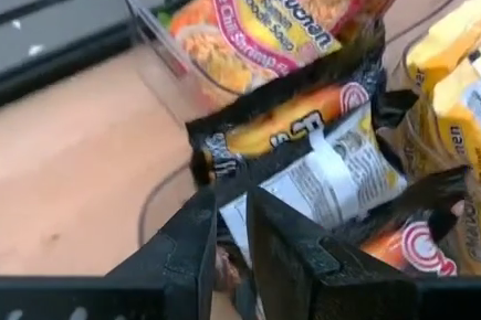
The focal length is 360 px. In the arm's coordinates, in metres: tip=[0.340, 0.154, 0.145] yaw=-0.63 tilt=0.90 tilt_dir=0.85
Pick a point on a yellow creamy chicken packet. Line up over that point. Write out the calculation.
Yellow creamy chicken packet: at (476, 21)
Going straight down, the gripper lands at: (194, 290)
Gap right in the image ≈ 0.167 m
Gap up in the image ≈ 0.141 m
Image right, in the arm's axes = (cos(yaw), sin(yaw)) = (cos(-0.63), sin(-0.63)) = (0.808, -0.589)
Image up, in the arm's axes = (-sin(yaw), cos(yaw)) = (0.589, 0.808)
Move = gap right × image right + gap up × image up = 0.167 × (0.808, -0.589) + 0.141 × (0.589, 0.808) = (0.218, 0.016) m
New position = tip + move = (0.340, 0.154) + (0.218, 0.016) = (0.558, 0.170) m
Length of the move = √(0.218² + 0.016²) = 0.219 m
Lined up before moving (within 0.02 m)? 0.219 ≥ 0.02, so no
